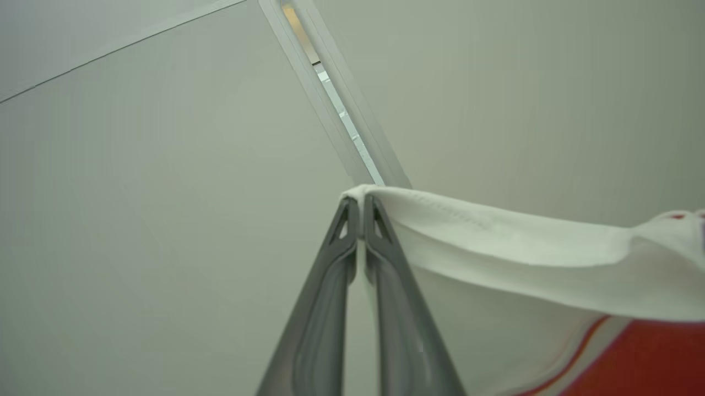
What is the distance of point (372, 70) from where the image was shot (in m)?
0.435

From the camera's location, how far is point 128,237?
37.7 cm

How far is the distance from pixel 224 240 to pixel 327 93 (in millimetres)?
275

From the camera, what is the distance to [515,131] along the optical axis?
1.464ft

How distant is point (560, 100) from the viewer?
45.3 cm

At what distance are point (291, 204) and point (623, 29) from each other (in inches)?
26.31

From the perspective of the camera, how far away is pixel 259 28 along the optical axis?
424 mm

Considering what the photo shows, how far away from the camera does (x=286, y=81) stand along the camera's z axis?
0.422 meters

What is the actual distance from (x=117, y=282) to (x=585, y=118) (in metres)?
0.790

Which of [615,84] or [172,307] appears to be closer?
[172,307]

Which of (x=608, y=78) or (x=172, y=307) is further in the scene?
(x=608, y=78)

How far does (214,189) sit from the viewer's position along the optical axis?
39.8 cm

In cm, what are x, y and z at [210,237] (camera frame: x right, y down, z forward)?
(-20.8, 7.1, 39.1)

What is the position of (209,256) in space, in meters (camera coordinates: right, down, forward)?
(-0.208, 0.097, 0.389)

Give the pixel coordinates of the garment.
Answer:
(495, 236)

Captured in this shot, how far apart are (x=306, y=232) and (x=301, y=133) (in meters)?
0.154

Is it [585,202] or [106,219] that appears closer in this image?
[106,219]

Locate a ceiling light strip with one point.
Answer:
(331, 94)

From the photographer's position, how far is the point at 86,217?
1.224 feet
